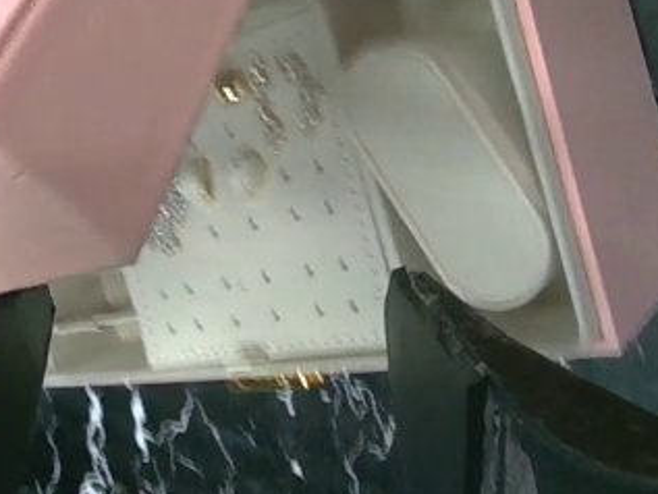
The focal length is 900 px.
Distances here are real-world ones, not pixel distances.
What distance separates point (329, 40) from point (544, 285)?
8.4 centimetres

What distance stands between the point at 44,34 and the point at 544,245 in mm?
137

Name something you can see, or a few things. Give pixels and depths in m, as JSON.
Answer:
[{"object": "mixed jewelry", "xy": [258, 115], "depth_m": 0.257}]

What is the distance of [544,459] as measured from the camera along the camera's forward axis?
7.3 cm

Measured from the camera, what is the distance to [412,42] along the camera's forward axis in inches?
8.56

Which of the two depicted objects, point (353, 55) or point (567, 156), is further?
point (353, 55)

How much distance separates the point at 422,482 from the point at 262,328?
0.520ft

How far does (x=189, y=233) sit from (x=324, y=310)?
0.173 ft

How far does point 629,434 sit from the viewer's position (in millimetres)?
79

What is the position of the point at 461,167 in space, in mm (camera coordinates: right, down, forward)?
(31, -19, 217)

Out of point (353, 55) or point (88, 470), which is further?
point (88, 470)

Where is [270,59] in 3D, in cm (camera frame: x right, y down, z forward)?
(-1.7, -5.3, 25.1)

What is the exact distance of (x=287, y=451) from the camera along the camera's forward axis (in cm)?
40.2

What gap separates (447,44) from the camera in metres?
0.217

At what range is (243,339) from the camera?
0.281 metres

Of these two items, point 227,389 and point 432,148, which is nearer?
point 432,148

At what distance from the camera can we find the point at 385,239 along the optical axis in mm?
243

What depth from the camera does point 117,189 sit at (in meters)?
0.113
